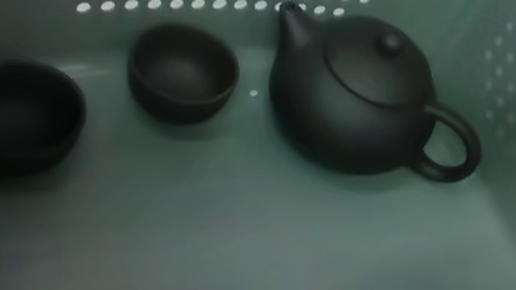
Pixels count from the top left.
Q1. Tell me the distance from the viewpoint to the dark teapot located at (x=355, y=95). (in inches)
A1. 15 in

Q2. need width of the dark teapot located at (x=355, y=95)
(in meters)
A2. 0.08 m

